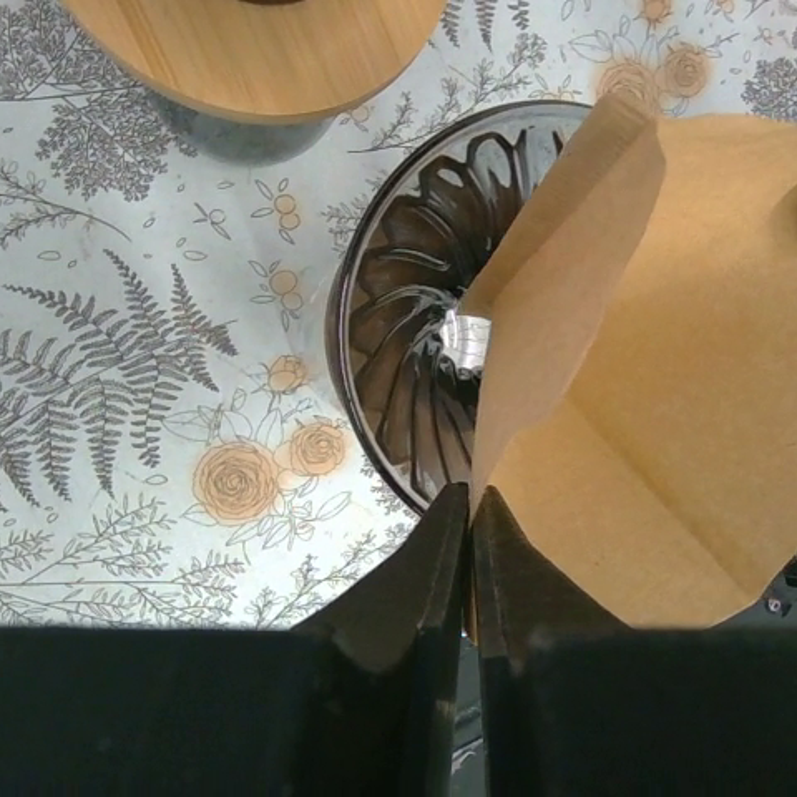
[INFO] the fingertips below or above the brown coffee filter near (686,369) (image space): below
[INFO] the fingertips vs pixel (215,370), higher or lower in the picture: lower
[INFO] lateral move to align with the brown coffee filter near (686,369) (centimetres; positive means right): +4.8
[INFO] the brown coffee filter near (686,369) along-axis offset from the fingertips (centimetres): 2.8
